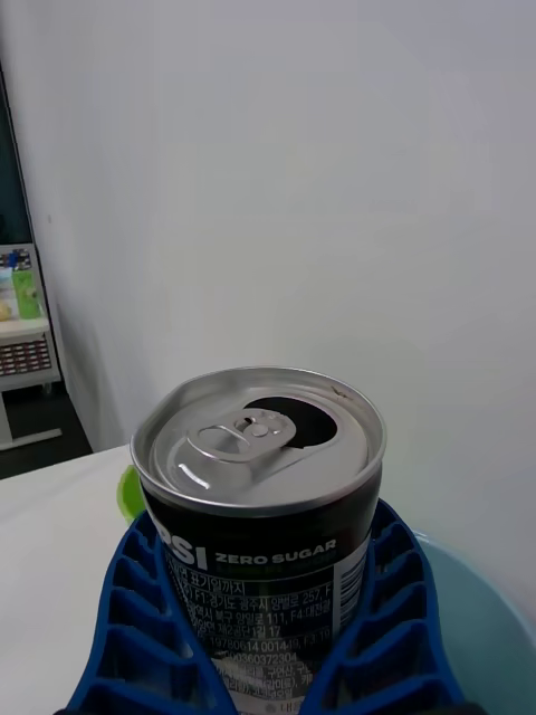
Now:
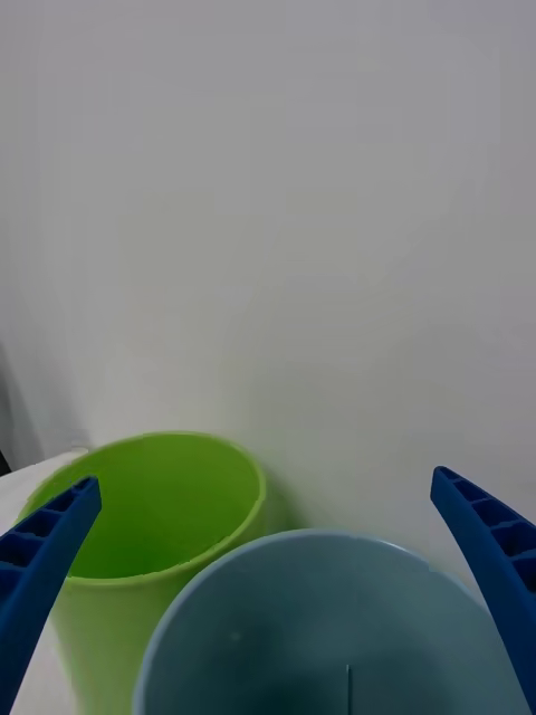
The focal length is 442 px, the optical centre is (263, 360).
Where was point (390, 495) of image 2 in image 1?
[434, 499]
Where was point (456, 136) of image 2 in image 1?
[505, 191]
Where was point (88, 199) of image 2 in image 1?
[184, 216]
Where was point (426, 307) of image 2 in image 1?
[473, 335]
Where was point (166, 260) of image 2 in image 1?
[249, 275]
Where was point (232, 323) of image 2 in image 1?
[304, 335]
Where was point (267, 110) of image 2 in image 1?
[345, 154]
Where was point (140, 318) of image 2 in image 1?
[222, 324]
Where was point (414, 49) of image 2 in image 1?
[473, 116]
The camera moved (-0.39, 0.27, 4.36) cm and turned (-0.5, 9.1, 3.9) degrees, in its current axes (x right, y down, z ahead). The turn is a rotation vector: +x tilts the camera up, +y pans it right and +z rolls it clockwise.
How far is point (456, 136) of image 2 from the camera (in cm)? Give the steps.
In image 1: (505, 191)
Lens distortion: small
Corrected for the turn = (505, 191) rotated by (0.5, -9.1, -3.9) degrees = (410, 185)
Disparity in y = 185 - 136 = 49 px
Pixels from centre = 185 - 360 = -175 px
Depth = (focal length · move down - pixels from centre · move ahead) / disparity = (442 · 0.27 - (-175) · 4.36) / 49 = (119.34 - (-763)) / 49 = 882.34 / 49 = 18.0 cm
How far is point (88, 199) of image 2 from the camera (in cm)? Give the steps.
In image 1: (184, 216)
Lens distortion: small
Corrected for the turn = (184, 216) rotated by (0.5, -9.1, -3.9) degrees = (98, 214)
Disparity in y = 214 - 199 = 15 px
Pixels from centre = 214 - 360 = -146 px
Depth = (focal length · move down - pixels from centre · move ahead) / disparity = (442 · 0.27 - (-146) · 4.36) / 15 = (119.34 - (-636.56)) / 15 = 755.9 / 15 = 50.4 cm
